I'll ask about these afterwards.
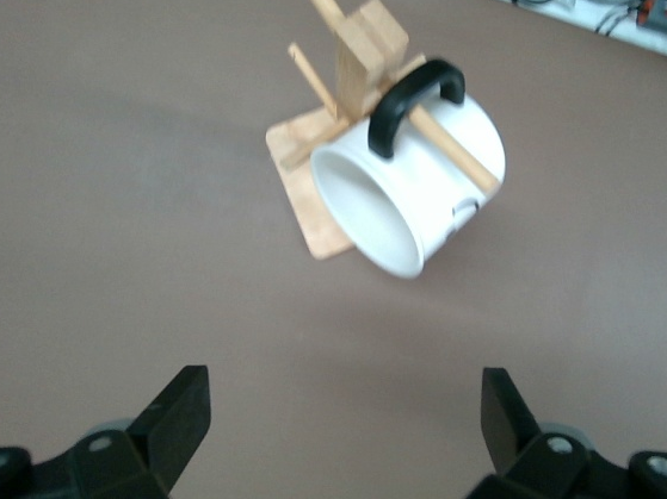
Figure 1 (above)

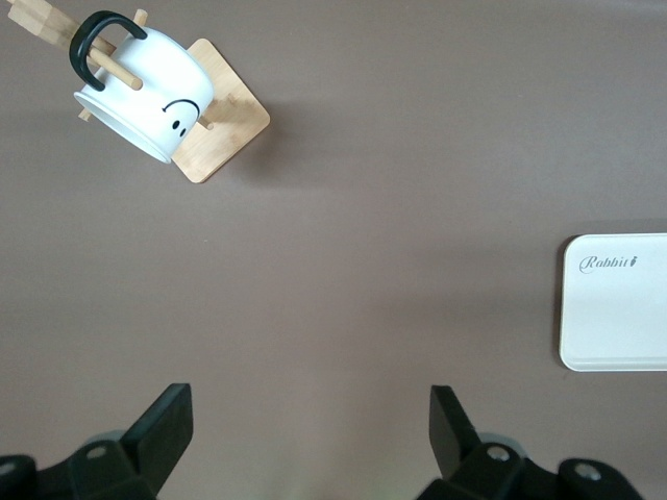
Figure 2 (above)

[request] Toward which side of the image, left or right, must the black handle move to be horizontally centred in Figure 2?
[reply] right
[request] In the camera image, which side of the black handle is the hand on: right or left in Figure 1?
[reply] left
